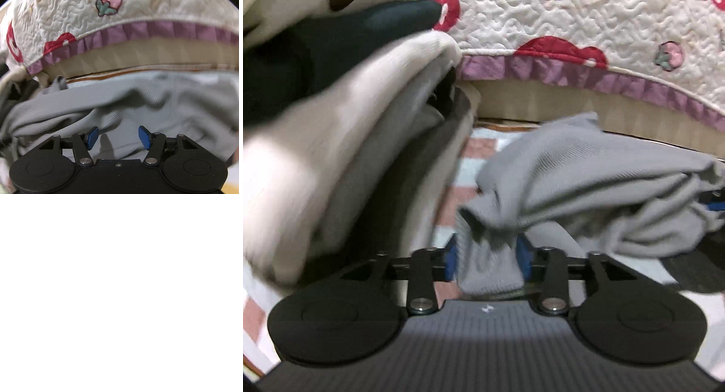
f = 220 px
From where this photo was taken, how far away is the spot at (489,147)?
A) 0.370 m
B) 0.796 m
Answer:
A) 0.370 m
I need to know: is the spot at (317,208) nearer the camera than the spot at (611,114) is?
A) Yes
B) No
Answer:
A) Yes
Along the viewing direction, how far away is the patterned rug at (481,148)?
A) 0.771 m
B) 0.369 m
Answer:
B) 0.369 m
What is the distance between the camera and the spot at (413,225)?
A) 0.197 m
B) 0.125 m
C) 0.312 m
Answer:
A) 0.197 m
Depth to the spot at (414,41), please.
A) 0.077 m
B) 0.168 m
C) 0.803 m
D) 0.368 m
Answer:
B) 0.168 m
Estimate depth: the spot at (462,43).
A) 0.311 m
B) 0.508 m
Answer:
A) 0.311 m
